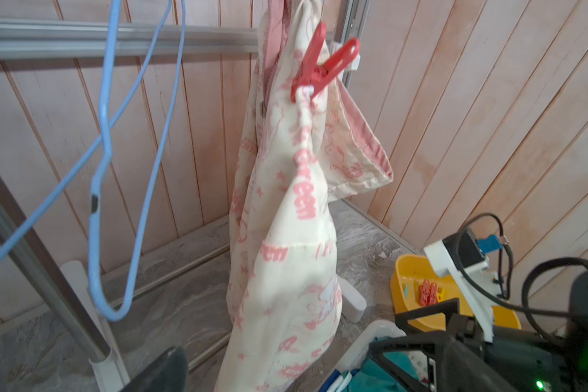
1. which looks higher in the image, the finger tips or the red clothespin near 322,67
The red clothespin near 322,67
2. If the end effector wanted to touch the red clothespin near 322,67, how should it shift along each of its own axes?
Right 0.2 inches, up 3.4 inches and forward 5.1 inches
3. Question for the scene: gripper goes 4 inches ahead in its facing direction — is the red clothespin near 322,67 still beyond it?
Yep
